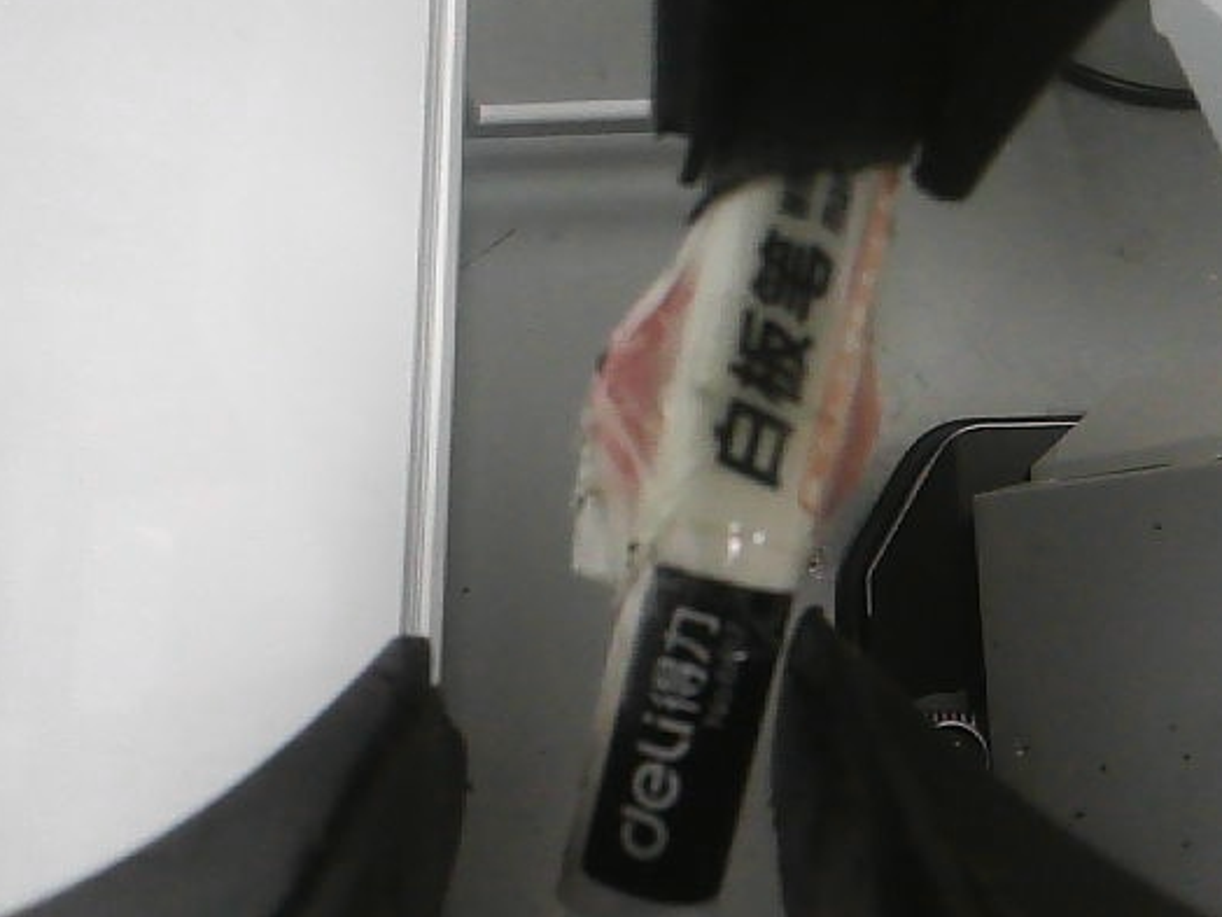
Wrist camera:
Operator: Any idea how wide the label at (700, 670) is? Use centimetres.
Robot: 1.3 centimetres.
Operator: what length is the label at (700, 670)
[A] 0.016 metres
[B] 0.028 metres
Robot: B
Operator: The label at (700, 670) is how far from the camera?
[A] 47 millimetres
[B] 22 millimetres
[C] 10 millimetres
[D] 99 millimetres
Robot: D
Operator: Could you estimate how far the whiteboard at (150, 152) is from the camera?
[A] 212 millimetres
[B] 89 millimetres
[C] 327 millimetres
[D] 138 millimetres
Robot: C
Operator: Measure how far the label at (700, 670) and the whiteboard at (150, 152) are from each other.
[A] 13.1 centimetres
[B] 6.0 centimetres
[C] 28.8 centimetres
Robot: C
